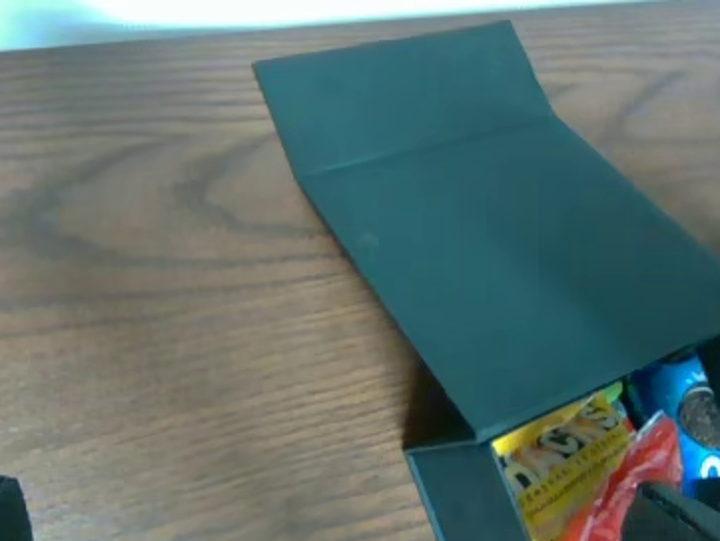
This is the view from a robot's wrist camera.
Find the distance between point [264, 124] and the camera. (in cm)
Depth: 38.2 cm.
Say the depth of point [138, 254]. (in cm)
Roughly 33.3 cm.
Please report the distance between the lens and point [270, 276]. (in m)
Somewhere near 0.355 m.
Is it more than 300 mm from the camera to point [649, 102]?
Yep
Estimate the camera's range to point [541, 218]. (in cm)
I'd estimate 38.3 cm.
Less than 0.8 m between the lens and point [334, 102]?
Yep
